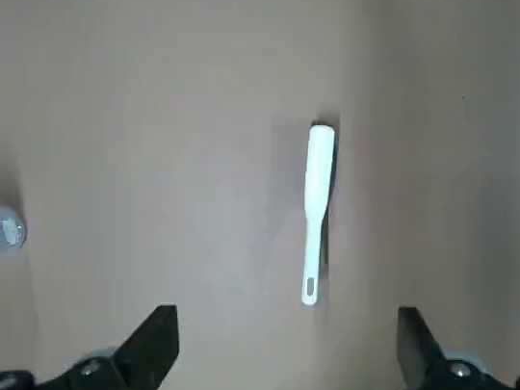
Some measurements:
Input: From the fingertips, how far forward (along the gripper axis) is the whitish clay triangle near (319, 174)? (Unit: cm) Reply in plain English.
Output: I'd need a view that shows the whitish clay triangle, and this one doesn't.
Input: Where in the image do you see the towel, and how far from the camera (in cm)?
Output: I don't see any towel in this image.
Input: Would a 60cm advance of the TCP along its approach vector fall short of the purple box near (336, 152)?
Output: There isn't a purple box in this view.
